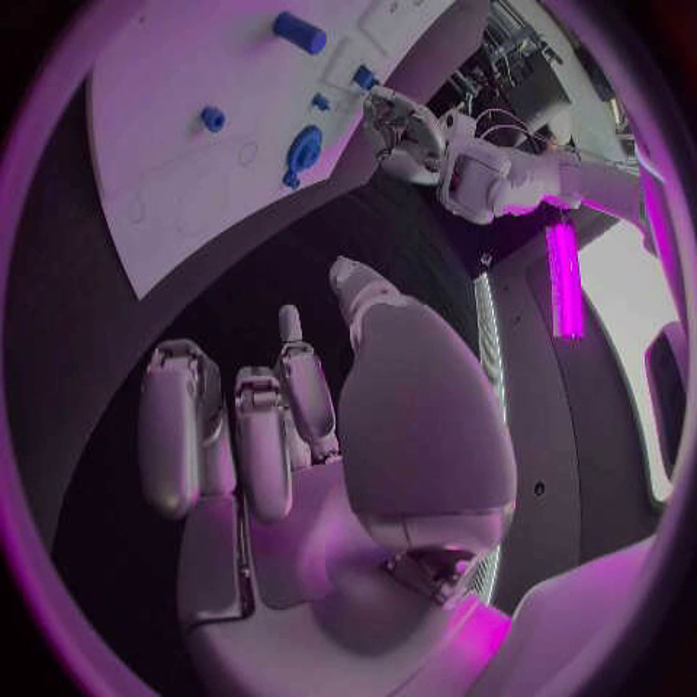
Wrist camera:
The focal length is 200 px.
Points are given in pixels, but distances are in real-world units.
| straight-line distance the point at (243, 212) to the point at (198, 273) | 10.1 cm |
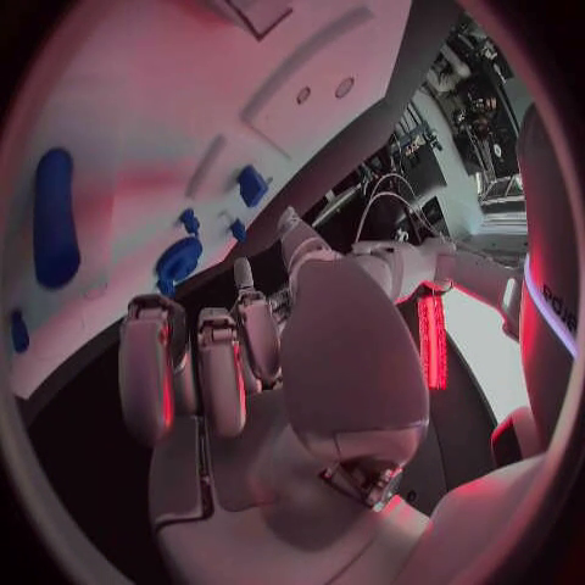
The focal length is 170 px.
| straight-line distance the point at (340, 126) to the point at (424, 198) | 132.5 cm |
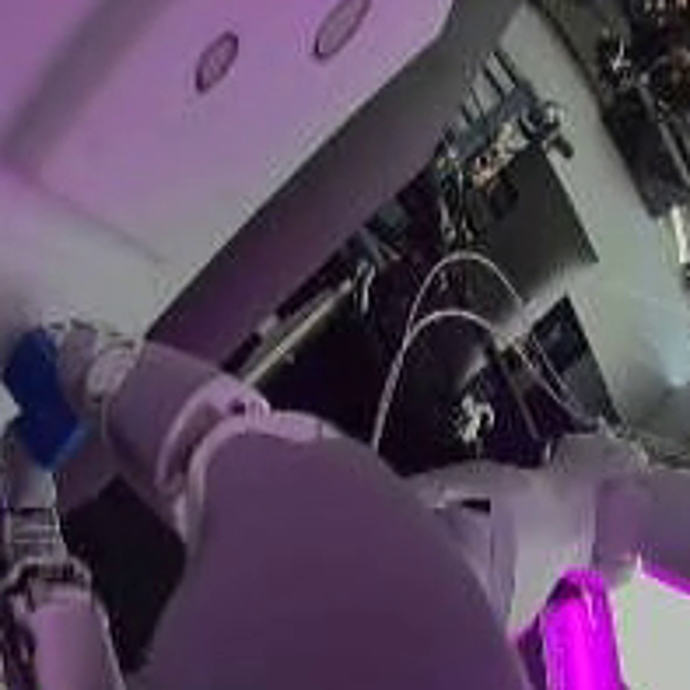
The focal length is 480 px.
| straight-line distance the point at (253, 110) to the point at (173, 89) | 4.5 cm |
